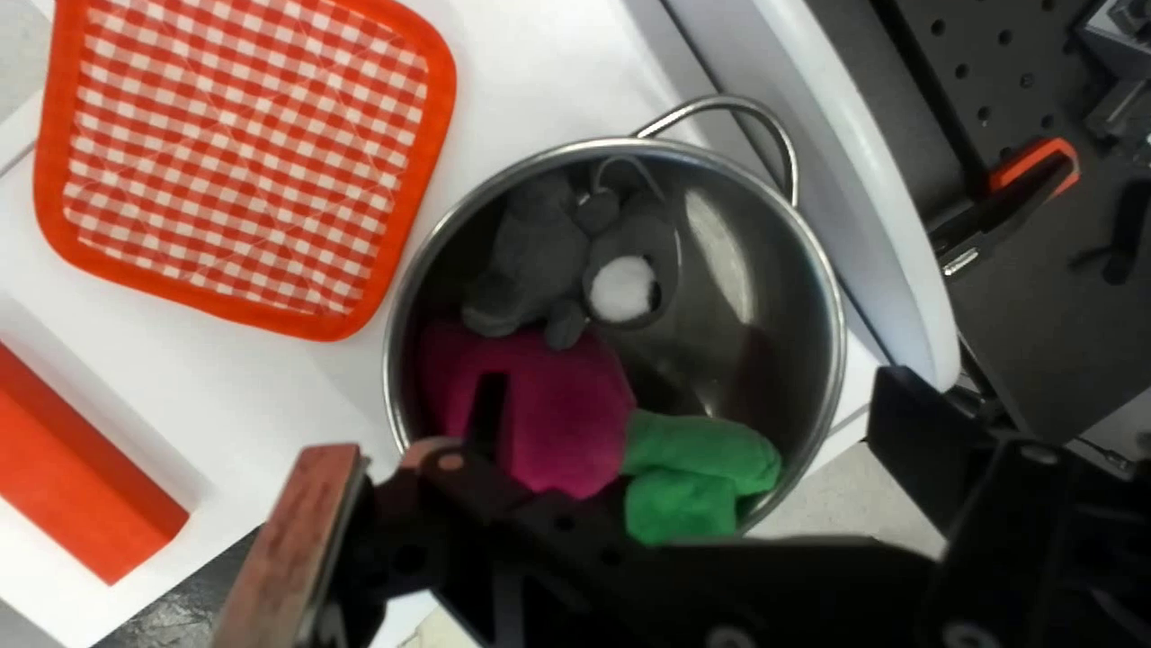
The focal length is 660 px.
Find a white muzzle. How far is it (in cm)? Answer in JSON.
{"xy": [620, 288], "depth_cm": 20.0}
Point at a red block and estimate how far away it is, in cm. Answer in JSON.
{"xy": [82, 469], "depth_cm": 21.2}
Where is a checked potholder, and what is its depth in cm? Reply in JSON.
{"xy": [244, 162], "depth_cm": 20.5}
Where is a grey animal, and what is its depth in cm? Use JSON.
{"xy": [539, 256], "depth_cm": 19.1}
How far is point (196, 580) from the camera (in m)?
0.243
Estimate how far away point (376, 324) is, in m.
0.225
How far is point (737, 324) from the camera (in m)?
0.219
